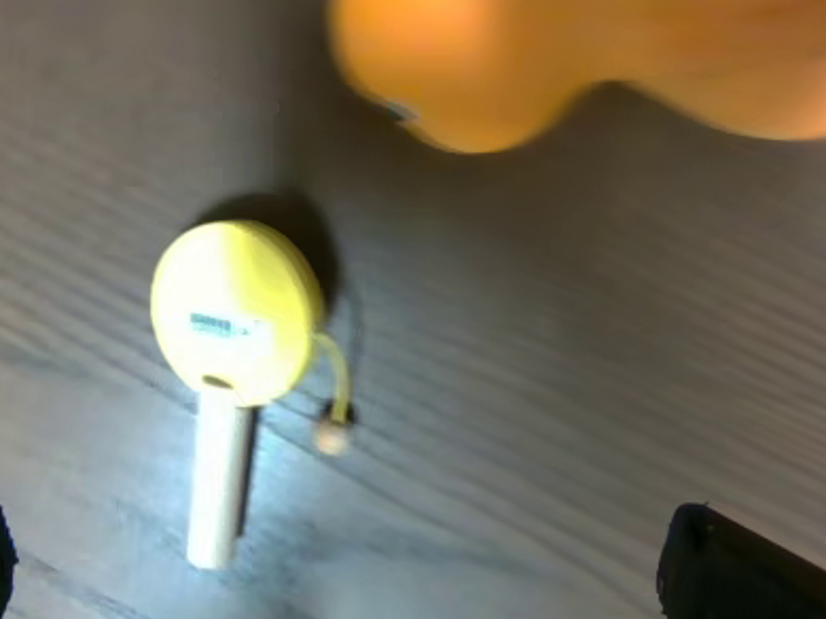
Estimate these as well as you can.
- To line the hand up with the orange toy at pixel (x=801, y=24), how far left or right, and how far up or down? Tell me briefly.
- Roughly 8.0 cm right and 6.3 cm up.
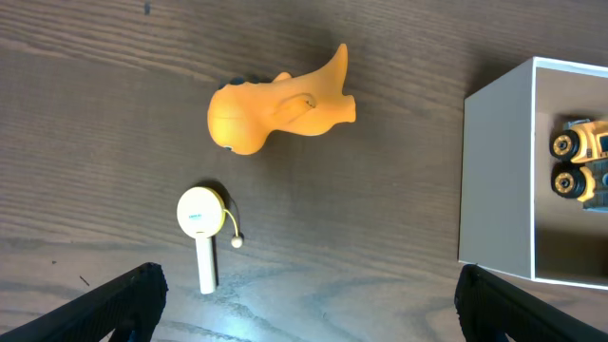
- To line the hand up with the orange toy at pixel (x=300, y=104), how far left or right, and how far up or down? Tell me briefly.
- Roughly 0.5 cm left and 0.8 cm up.
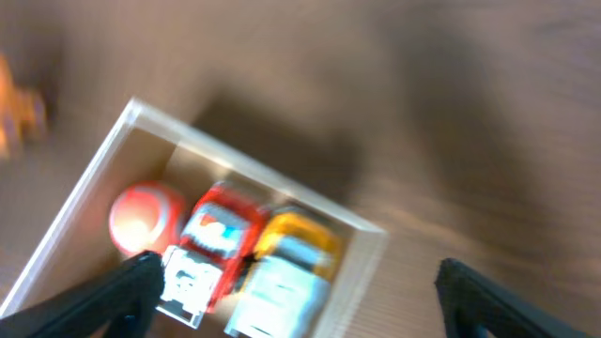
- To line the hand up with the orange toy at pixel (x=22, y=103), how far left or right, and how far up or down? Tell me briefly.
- Roughly 24.1 cm left and 1.3 cm up.
